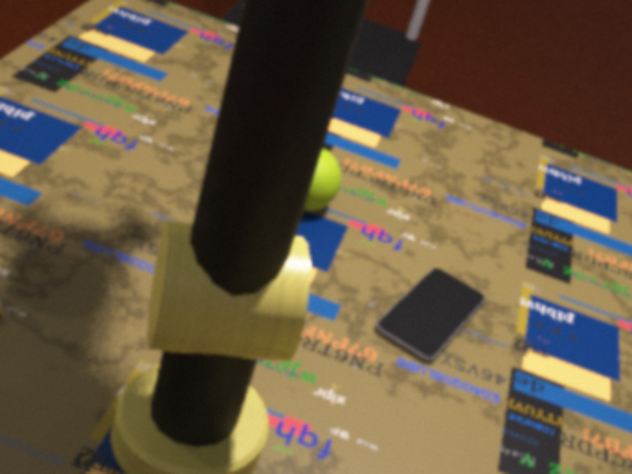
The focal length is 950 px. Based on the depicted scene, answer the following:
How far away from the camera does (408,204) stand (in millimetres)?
1149

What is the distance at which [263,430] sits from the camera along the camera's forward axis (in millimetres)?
765

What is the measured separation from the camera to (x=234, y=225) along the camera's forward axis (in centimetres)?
61.3

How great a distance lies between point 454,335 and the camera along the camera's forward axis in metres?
0.96

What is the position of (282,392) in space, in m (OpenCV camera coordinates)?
(-0.029, 0.136, 0.852)

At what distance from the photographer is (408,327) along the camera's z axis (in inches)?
37.46

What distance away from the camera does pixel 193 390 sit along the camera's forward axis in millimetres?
702

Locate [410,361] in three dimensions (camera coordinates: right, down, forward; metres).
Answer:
(0.092, 0.120, 0.926)

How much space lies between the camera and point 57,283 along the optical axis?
89.2 centimetres

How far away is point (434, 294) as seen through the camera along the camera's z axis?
3.297 ft

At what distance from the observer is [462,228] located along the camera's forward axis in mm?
1136
